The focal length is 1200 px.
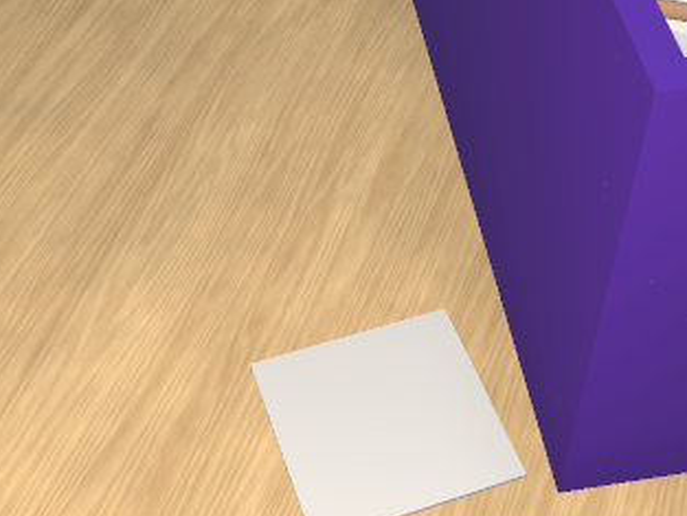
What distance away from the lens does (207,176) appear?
607 mm

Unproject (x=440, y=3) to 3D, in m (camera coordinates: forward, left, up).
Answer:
(0.612, -0.049, 0.130)

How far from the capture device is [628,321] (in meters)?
0.401

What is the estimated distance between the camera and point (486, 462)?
1.626ft

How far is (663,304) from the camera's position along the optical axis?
0.396 meters

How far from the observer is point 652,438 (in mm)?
465

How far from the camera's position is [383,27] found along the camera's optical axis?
2.232 feet

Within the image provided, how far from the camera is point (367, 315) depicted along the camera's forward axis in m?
0.549

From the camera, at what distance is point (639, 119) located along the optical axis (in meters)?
0.335

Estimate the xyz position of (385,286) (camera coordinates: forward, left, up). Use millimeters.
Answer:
(560, -19, -13)

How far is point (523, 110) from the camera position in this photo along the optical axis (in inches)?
18.38

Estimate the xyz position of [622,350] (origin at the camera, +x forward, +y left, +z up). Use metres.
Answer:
(0.414, -0.097, -0.032)
